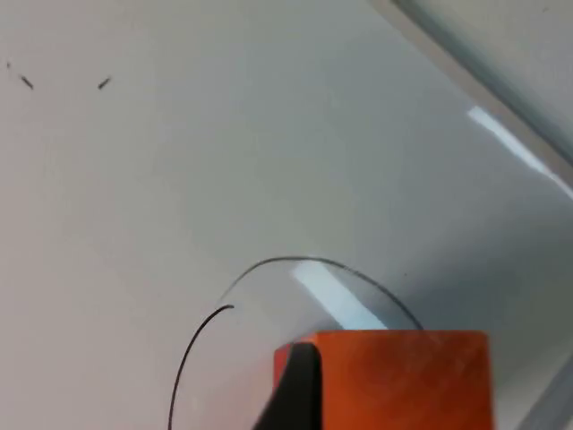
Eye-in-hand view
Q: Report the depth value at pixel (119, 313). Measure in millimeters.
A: Depth: 249 mm.
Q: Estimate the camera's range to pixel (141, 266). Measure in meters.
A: 0.256 m from the camera.
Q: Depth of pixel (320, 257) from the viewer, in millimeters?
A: It's roughly 267 mm from the lens.
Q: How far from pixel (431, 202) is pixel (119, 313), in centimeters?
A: It comes to 16.2 cm.
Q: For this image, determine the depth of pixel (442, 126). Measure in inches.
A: That's 11.7 in.
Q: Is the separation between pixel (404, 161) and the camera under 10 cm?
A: no
